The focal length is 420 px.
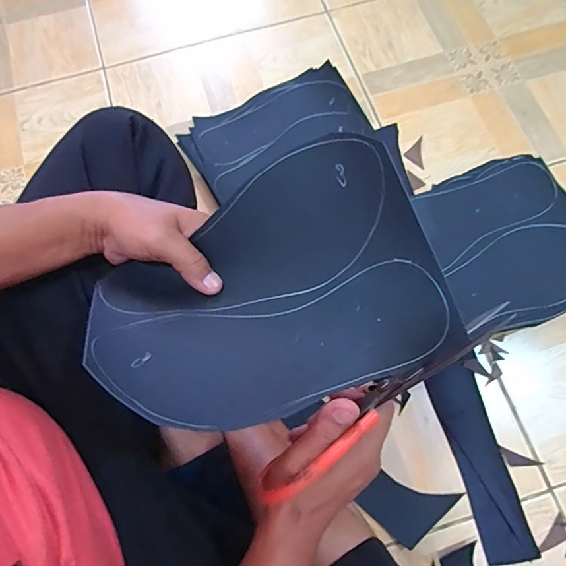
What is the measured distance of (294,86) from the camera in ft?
2.21

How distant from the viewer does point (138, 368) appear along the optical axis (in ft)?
0.88

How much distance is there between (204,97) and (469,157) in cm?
42.7

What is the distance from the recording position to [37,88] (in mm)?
696

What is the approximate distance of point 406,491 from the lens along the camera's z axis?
48.6cm

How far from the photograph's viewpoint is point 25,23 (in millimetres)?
739

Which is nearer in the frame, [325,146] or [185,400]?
[185,400]

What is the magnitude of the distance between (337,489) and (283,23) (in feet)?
2.42

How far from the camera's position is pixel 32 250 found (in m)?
0.33

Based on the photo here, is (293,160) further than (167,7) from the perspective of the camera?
No

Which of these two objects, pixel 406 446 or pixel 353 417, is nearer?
pixel 353 417

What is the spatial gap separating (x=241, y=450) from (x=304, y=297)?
206mm

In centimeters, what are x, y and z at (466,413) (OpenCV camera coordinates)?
(22.9, 16.4, 52.7)

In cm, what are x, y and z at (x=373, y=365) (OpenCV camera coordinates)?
(6.3, 5.7, 29.0)

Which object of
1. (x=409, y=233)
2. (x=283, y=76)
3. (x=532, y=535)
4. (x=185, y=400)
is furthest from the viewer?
(x=283, y=76)

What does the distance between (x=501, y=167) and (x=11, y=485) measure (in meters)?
0.60

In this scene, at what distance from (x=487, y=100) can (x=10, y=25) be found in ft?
2.71

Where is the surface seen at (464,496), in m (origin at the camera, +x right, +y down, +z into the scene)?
(0.211, 0.248, 0.486)

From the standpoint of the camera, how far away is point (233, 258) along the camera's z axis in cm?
33.2

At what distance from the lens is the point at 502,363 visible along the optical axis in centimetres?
54.5

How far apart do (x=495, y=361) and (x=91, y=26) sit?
84.6 centimetres

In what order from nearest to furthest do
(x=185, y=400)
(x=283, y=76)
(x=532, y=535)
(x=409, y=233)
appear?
(x=185, y=400) < (x=409, y=233) < (x=532, y=535) < (x=283, y=76)

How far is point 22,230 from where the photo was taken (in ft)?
1.06
